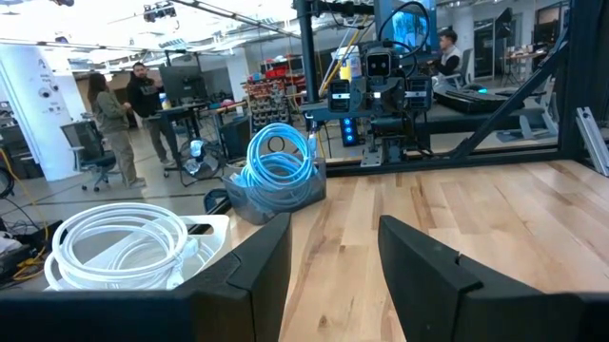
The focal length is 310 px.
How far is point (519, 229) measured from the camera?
0.373 m

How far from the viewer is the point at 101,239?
446mm

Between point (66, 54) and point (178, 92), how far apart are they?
1649mm

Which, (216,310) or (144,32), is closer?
(216,310)

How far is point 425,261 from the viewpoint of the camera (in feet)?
0.233

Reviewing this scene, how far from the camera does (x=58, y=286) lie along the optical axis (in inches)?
13.25

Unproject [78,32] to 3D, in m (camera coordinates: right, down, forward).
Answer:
(-3.015, -1.882, 4.019)

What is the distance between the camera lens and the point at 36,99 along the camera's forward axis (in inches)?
151.24

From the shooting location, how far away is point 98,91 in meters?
3.349

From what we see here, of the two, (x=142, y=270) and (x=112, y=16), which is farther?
(x=112, y=16)

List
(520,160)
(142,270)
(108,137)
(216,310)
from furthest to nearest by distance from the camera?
(108,137), (520,160), (142,270), (216,310)

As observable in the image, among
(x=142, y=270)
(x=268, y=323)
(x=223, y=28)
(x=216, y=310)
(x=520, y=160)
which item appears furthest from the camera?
(x=223, y=28)

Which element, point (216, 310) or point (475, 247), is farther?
point (475, 247)

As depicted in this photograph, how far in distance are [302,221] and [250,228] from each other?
94 mm

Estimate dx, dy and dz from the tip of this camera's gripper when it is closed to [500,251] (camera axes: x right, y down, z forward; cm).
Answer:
(21.0, 6.7, 23.7)

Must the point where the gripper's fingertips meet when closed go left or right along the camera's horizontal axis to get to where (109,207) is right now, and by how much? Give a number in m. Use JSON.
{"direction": "left", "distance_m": 0.306}

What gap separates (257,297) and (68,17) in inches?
210.62

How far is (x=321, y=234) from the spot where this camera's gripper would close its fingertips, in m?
0.361

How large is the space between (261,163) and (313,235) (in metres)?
0.166

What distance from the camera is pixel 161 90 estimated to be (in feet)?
12.158

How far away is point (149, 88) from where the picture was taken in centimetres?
362.4

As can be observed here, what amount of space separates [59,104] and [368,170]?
4.855 meters

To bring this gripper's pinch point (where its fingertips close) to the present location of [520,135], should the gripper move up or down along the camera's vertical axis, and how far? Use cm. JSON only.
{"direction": "up", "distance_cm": 10.7}

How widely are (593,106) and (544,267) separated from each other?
0.425 meters

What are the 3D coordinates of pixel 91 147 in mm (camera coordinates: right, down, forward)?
(-2567, -328, 3640)

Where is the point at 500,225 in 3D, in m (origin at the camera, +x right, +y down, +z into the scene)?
(0.245, 0.064, 0.386)

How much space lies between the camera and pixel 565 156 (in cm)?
55.5
